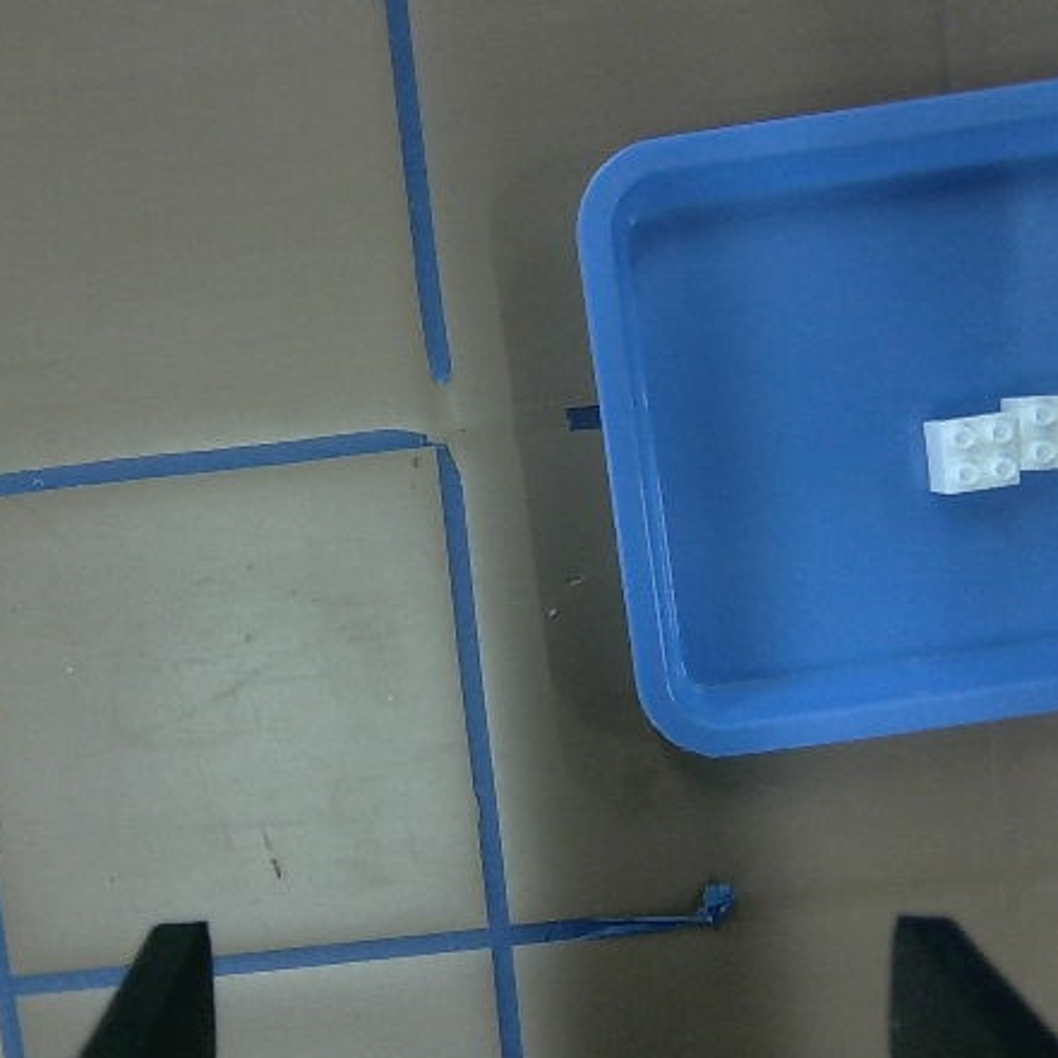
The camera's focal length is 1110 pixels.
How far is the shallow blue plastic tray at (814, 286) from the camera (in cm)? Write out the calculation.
Actual size ≈ 26.3 cm
Opposite edges: (898, 104), (981, 717)
Size in the image = √((981 - 898)² + (717 - 104)²) = 619 px
Distance = focal length · actual size / size in the image = 1110 · 26.3 / 619 = 47.2 cm
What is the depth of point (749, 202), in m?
0.492
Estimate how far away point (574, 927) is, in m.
0.528
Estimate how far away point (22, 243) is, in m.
0.502
